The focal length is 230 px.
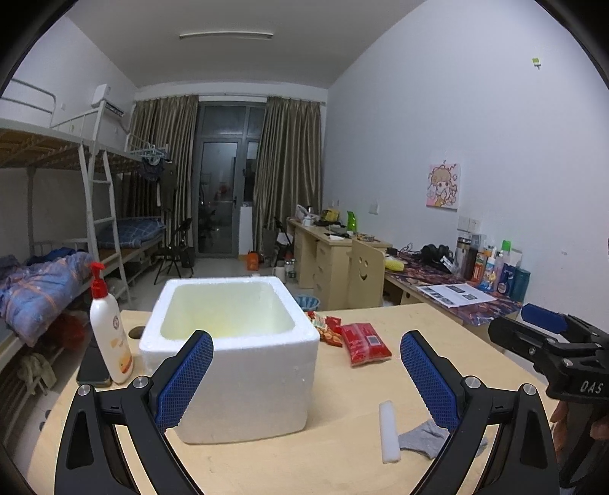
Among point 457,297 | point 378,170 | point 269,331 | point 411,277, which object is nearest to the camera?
point 269,331

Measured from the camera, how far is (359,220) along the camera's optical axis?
8.179 feet

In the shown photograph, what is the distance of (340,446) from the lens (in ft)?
0.766

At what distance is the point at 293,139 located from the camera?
3.365 metres

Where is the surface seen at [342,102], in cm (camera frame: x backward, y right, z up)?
(-275.1, 51.8, 232.8)

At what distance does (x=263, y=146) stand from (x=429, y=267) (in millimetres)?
3142

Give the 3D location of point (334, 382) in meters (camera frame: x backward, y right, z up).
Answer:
(-0.361, 0.048, -0.199)

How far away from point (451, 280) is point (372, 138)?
70.80 inches

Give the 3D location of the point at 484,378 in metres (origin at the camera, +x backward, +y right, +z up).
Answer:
(-0.336, 0.369, -0.235)

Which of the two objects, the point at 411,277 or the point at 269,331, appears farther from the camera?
the point at 411,277

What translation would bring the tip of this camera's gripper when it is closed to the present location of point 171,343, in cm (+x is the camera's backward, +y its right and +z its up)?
(-4.4, -11.9, -3.5)

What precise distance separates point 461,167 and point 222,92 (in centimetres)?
365.1

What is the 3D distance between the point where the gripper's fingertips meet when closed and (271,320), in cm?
21.8

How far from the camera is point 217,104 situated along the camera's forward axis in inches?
117.25

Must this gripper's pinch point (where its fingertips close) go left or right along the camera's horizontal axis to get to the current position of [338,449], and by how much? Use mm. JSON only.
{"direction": "right", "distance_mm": 41}

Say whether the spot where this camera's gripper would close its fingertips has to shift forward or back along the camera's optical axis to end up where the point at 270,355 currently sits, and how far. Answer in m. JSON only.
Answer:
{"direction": "forward", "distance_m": 0.069}

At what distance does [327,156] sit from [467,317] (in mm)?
3350

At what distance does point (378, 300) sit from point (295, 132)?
3286mm

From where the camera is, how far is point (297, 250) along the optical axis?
2896mm

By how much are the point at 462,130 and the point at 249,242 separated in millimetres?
3373

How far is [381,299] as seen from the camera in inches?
40.35

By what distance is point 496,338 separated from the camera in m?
0.109

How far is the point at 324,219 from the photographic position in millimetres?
2937

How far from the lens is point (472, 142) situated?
99.7 cm

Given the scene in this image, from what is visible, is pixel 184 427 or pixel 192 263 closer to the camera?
pixel 184 427

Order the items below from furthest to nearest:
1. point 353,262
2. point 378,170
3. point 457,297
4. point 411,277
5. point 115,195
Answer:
point 115,195
point 378,170
point 353,262
point 411,277
point 457,297

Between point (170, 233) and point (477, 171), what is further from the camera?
point (170, 233)
